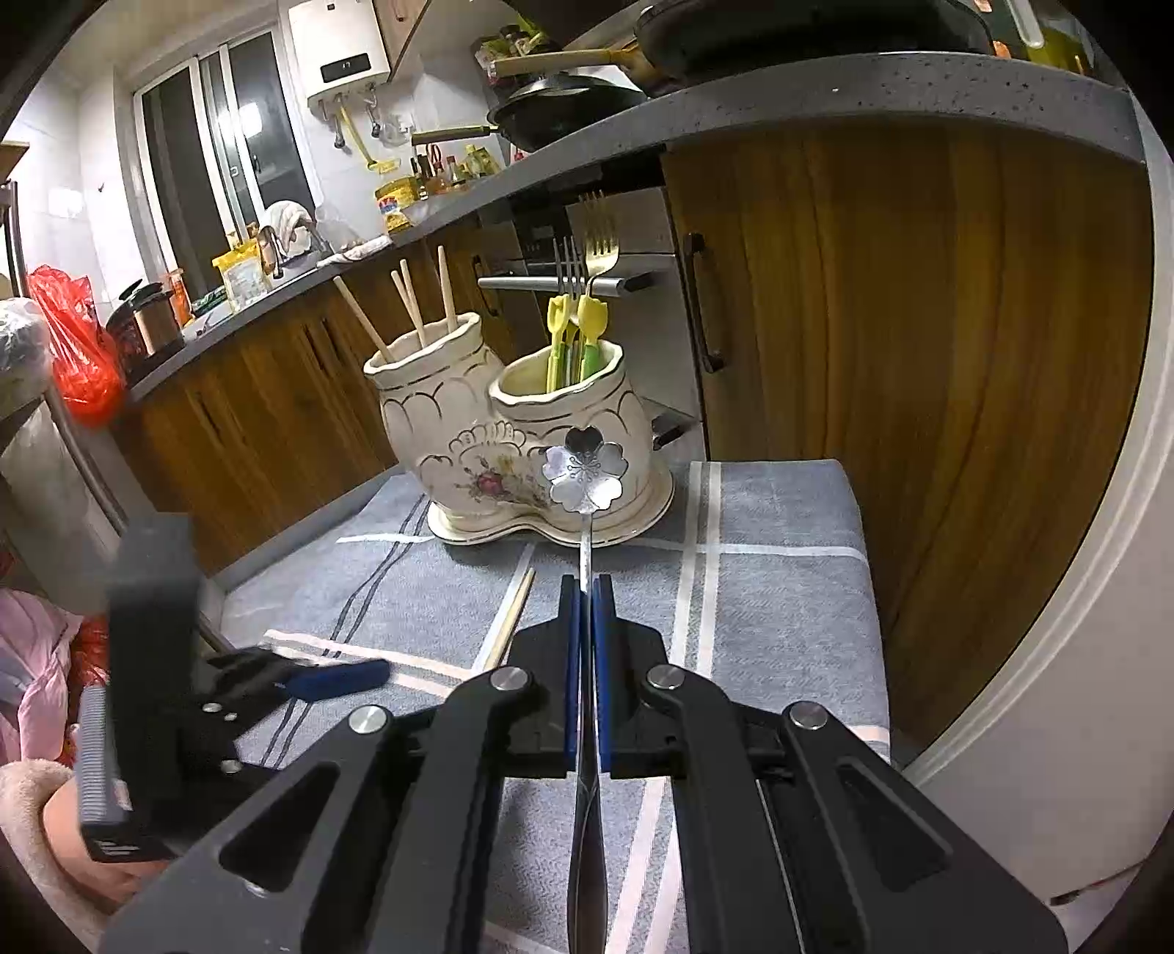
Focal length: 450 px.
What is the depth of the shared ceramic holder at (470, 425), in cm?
28.1
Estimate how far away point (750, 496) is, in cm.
29.5
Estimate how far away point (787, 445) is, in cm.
43.0
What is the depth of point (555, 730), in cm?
6.8
